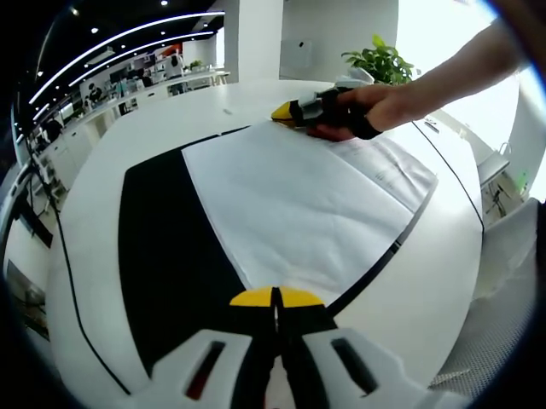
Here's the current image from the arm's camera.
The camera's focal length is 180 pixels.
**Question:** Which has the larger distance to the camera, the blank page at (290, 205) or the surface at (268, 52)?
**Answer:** surface at (268, 52)

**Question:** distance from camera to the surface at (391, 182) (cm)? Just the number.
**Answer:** 20.4

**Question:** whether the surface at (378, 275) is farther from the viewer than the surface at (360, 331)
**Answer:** Yes

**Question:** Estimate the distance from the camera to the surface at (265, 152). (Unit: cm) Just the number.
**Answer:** 24.7

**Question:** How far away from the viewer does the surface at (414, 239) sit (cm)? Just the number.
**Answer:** 15.3

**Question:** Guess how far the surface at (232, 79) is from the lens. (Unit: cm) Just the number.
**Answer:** 229.0

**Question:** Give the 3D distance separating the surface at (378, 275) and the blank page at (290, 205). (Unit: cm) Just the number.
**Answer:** 10.7

